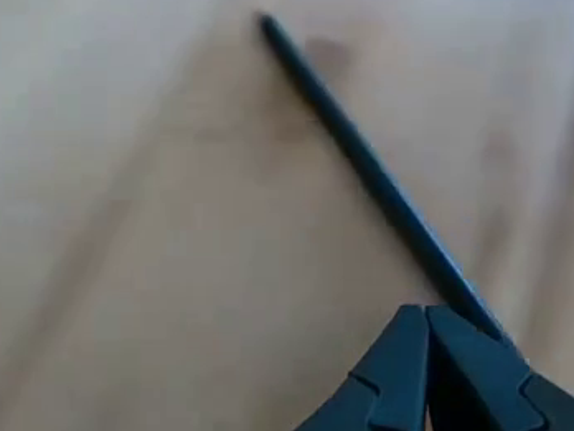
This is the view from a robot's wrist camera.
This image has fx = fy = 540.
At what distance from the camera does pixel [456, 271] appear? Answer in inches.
About 4.5 inches from the camera.
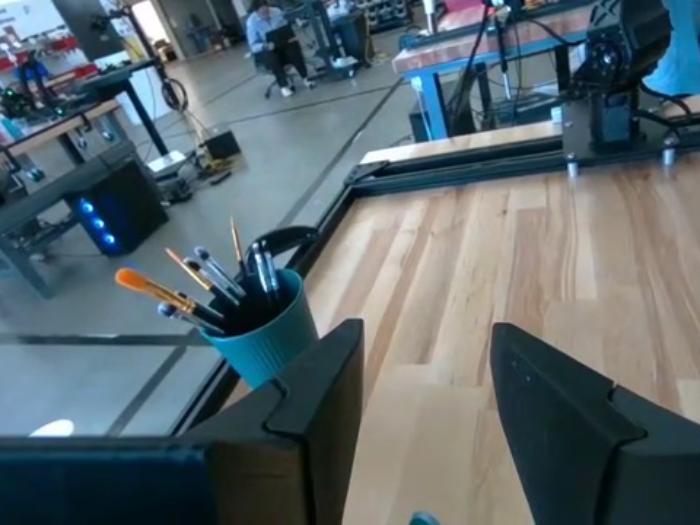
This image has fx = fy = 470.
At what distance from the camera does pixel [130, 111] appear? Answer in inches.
About 159.3 inches from the camera.
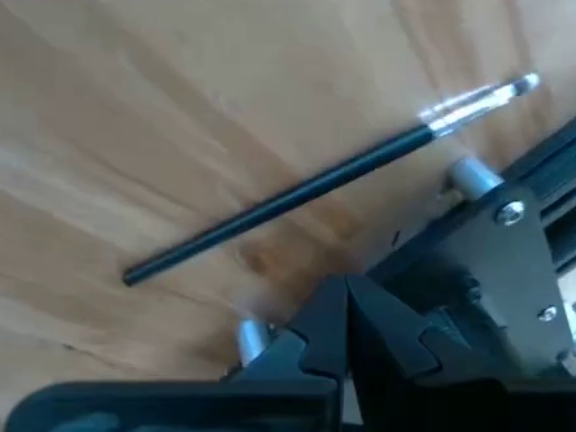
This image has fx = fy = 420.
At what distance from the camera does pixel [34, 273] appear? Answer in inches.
About 4.9 inches from the camera.
